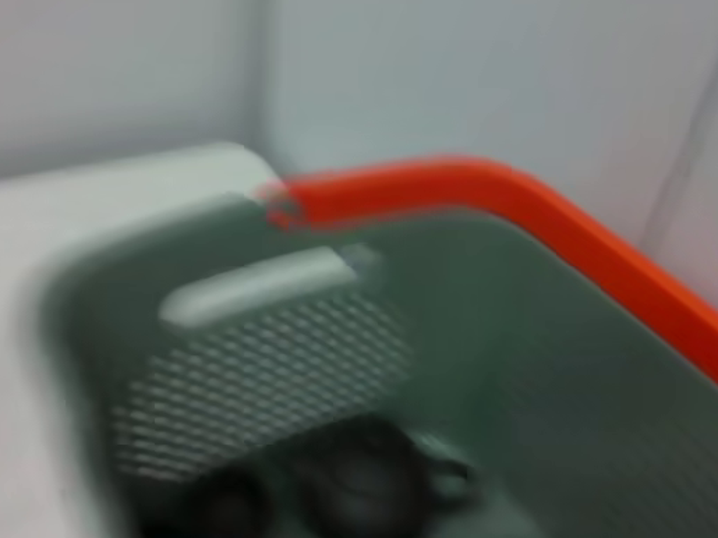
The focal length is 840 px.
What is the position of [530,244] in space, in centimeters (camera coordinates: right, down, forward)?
(8.3, -1.2, 41.2)

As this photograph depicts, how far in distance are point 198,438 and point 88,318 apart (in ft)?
0.40

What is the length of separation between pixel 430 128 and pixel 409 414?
18.1 cm

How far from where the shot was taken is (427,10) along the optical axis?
507 mm

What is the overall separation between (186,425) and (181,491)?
39 millimetres

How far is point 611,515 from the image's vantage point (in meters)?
0.43

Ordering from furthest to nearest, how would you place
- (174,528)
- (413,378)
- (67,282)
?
(413,378), (174,528), (67,282)

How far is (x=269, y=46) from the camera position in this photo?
0.71 m

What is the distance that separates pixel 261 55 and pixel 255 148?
92 mm

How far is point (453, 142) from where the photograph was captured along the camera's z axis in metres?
0.52

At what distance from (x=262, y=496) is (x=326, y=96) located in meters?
0.32

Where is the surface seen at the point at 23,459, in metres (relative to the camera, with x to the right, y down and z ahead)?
(-0.190, 0.108, 0.481)

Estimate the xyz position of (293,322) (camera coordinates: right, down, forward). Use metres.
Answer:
(-0.034, 0.028, 0.433)

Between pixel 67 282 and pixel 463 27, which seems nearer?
pixel 67 282

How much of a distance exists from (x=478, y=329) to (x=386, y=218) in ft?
0.31

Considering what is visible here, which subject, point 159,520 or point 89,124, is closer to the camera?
point 159,520

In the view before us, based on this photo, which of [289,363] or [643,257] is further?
[289,363]

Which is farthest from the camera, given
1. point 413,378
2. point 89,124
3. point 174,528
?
point 89,124

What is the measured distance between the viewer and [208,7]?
2.258 feet

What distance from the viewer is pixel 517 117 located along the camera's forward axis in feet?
1.52

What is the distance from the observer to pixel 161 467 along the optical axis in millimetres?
432

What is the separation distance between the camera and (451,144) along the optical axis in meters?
0.53

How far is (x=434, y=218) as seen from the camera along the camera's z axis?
425 millimetres
